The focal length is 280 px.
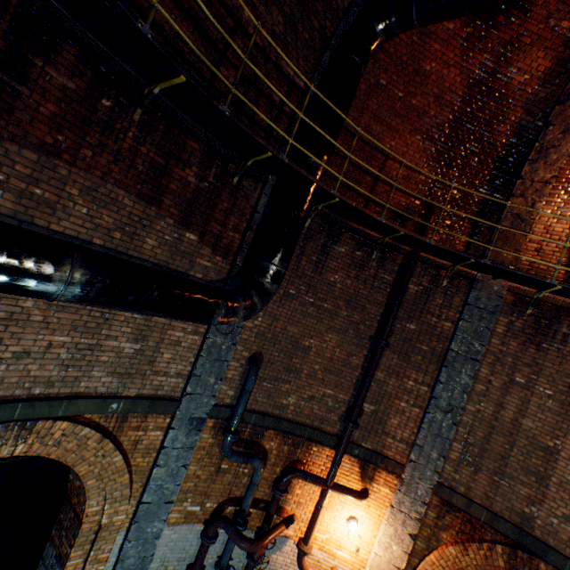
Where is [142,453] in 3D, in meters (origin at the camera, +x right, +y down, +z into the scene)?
(-2.80, 3.31, 5.59)

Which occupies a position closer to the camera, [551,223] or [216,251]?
[216,251]

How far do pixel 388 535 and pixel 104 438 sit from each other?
6522mm

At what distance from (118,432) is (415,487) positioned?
6479mm

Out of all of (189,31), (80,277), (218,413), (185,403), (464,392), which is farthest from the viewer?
(464,392)

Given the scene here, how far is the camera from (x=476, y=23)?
5758mm

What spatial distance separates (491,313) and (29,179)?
8700 millimetres

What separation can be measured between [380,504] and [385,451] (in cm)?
124

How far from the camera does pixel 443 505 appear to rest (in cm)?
652

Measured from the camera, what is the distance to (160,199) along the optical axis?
477 cm

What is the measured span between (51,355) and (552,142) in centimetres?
1031

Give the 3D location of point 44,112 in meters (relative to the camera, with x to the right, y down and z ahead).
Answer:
(-2.89, -2.08, 3.43)

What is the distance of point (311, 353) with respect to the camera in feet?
22.4

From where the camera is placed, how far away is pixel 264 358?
21.3 feet

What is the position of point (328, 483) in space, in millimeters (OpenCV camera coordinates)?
(988, 4533, 6520)

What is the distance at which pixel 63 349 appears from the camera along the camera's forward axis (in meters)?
4.34

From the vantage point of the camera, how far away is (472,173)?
6.79 m

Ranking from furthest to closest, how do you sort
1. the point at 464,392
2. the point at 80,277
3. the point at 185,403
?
the point at 464,392
the point at 185,403
the point at 80,277

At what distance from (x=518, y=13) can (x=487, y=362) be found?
7.25m

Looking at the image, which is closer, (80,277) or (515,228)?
(80,277)

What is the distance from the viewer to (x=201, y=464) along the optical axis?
6.25m

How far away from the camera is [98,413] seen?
484 centimetres
